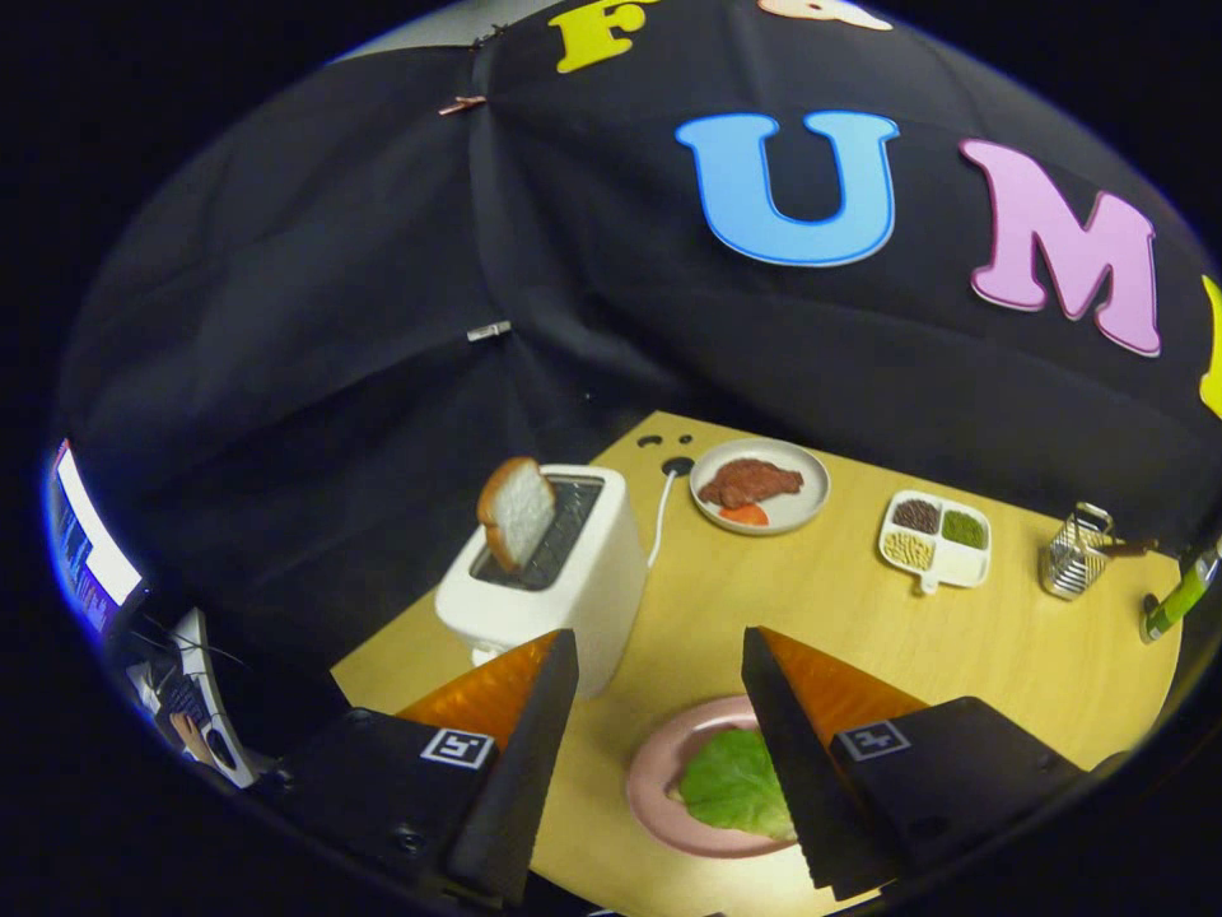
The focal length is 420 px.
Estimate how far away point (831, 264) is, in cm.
48.7
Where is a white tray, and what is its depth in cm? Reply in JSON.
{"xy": [959, 568], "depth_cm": 40.8}
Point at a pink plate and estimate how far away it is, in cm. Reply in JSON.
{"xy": [721, 715], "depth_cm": 31.2}
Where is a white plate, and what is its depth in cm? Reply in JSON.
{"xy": [788, 507], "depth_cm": 56.1}
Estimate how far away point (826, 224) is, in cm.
44.7
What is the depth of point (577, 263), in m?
0.73
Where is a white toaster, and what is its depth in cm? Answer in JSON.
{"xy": [574, 590], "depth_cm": 29.6}
